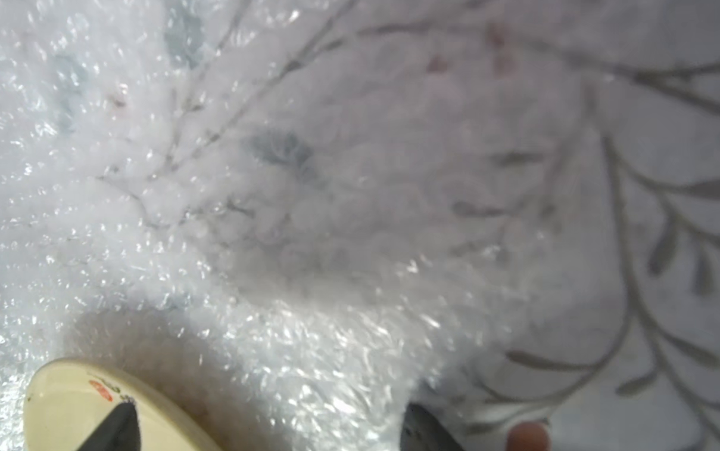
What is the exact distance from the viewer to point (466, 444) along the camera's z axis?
10.2 centimetres

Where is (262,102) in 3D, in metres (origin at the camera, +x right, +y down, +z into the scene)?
(-0.024, -0.028, 0.095)

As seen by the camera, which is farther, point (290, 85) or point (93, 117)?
point (93, 117)

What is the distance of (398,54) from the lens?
8.2 cm

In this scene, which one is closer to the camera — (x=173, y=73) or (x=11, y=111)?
(x=173, y=73)

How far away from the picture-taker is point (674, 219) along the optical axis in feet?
0.253

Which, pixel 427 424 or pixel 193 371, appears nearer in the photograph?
pixel 427 424

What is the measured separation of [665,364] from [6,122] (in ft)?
0.686

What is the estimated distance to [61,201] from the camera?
0.442 feet

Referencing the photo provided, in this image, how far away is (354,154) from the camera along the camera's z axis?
3.59 inches

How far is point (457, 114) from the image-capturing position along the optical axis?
0.270 ft

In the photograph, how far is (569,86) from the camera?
0.075 metres

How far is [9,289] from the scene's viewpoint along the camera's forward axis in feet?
0.552

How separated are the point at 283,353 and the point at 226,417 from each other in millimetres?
39

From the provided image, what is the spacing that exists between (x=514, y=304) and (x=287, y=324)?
0.184ft

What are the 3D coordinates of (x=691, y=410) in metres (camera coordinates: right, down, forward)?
(0.055, 0.029, 0.085)

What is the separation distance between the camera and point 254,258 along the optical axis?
4.30 inches

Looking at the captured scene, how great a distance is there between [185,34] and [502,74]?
76 millimetres

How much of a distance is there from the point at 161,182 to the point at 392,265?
0.241 ft

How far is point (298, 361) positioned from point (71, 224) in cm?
10.3

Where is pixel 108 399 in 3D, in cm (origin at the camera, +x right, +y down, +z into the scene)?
(-9.5, 6.2, 13.7)
